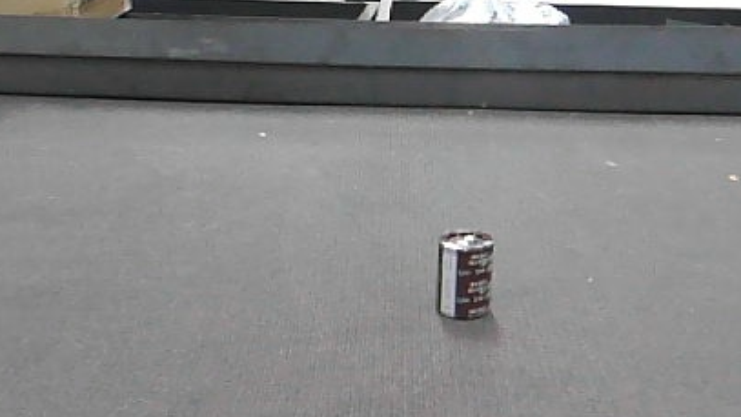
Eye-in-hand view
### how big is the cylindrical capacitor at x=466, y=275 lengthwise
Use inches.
1.9

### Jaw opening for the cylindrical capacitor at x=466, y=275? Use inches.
1.2

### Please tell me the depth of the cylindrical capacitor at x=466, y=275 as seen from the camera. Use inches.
18.8

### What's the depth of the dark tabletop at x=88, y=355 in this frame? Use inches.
17.7

